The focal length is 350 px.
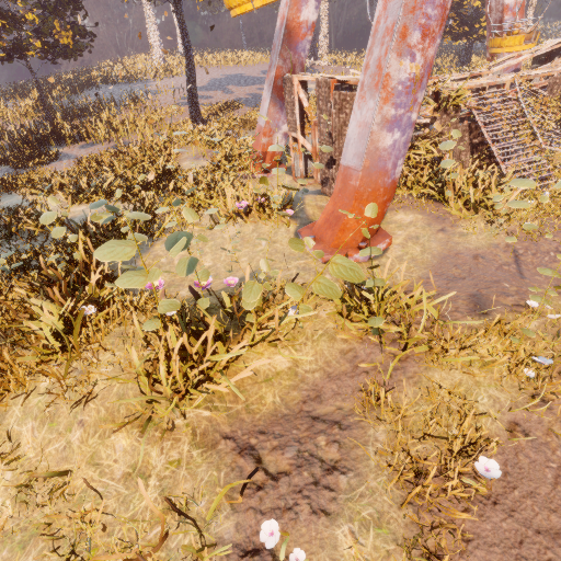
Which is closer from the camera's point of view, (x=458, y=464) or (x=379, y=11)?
(x=458, y=464)

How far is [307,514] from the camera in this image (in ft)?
13.6

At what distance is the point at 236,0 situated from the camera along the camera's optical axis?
30.9 feet

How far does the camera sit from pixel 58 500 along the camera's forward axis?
5139mm

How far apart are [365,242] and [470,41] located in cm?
3513

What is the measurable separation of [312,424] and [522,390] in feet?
10.2

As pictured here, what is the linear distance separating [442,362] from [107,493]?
212 inches

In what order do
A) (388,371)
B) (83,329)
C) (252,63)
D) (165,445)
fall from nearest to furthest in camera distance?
(165,445) < (388,371) < (83,329) < (252,63)

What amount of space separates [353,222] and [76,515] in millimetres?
7872

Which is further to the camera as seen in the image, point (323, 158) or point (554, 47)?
point (554, 47)

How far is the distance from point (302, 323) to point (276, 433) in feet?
7.53

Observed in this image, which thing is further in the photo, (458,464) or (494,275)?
(494,275)

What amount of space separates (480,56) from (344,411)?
54.4 meters

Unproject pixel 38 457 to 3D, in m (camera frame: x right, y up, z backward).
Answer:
(-3.61, -2.64, -5.49)

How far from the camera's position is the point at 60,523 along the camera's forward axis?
16.0 feet

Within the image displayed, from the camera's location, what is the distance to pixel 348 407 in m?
5.73

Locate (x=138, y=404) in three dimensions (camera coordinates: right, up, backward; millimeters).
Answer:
(-2153, -1881, -5495)

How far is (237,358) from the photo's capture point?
5999 millimetres

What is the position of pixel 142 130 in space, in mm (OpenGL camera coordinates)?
(-9271, 10163, -23591)

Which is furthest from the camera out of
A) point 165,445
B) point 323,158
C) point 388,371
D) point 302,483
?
point 323,158

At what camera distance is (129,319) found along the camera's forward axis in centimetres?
705

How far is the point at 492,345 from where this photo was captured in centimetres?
575

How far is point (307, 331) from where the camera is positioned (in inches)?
277
